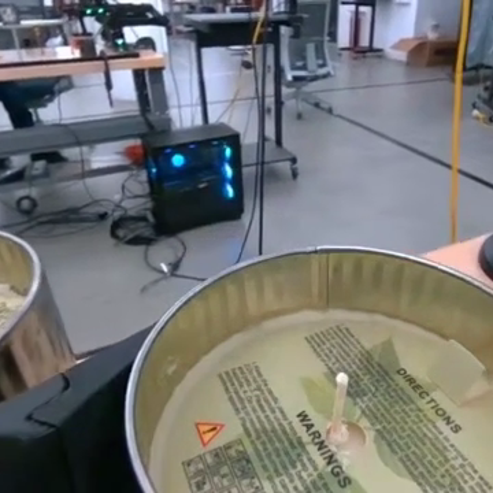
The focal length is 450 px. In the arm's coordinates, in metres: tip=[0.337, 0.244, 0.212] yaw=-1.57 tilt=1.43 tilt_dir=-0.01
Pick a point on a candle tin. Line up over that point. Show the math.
Candle tin: at (360, 377)
Spot straight below the gripper: (327, 343)
Gap right in the image ≈ 0.008 m
Gap up in the image ≈ -0.010 m
Image right, in the arm's axes = (cos(yaw), sin(yaw)) = (cos(-1.57), sin(-1.57)) = (0.001, -1.000)
Image up, in the arm's axes = (-sin(yaw), cos(yaw)) = (1.000, 0.001)
Move = gap right × image right + gap up × image up = 0.008 × (0.001, -1.000) + (-0.010) × (1.000, 0.001) = (-0.010, -0.008) m
New position = tip + move = (0.337, 0.244) + (-0.010, -0.008) = (0.327, 0.236) m
Distance to move = √((-0.010)² + (-0.008)²) = 0.013 m
Lined up before moving (within 0.02 m)? 0.013 < 0.02, so yes
